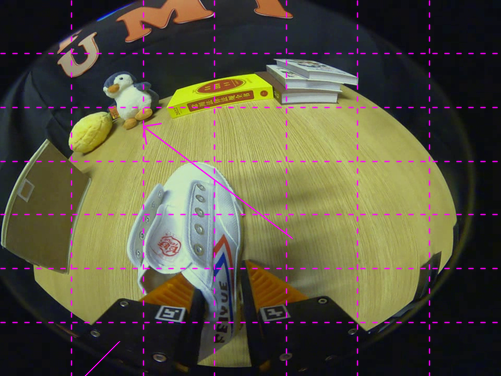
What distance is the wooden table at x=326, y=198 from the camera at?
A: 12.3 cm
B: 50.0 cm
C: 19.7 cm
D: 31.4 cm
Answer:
C
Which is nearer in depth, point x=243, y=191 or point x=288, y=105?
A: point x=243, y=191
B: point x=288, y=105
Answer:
A
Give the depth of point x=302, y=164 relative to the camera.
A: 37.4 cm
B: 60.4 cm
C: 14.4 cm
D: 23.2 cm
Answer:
D
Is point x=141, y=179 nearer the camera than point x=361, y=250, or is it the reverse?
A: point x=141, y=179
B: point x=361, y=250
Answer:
B
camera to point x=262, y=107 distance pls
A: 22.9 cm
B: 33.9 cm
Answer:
B
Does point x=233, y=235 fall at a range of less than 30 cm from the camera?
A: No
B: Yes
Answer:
B
